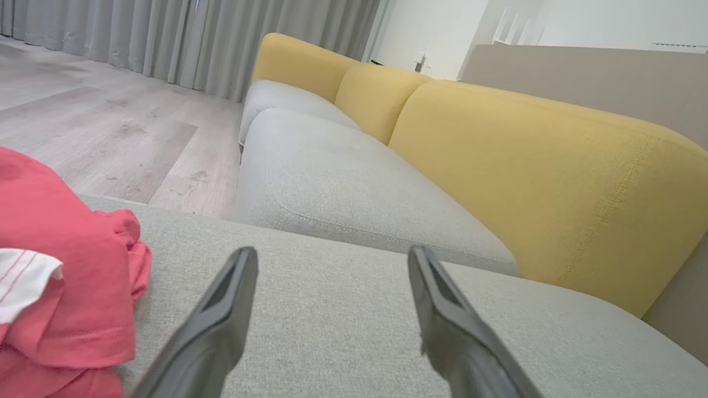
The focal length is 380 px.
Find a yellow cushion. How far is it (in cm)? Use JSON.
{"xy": [589, 185], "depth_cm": 74.1}
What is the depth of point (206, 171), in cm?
162.2
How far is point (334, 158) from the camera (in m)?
0.933
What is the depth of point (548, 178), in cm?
83.6
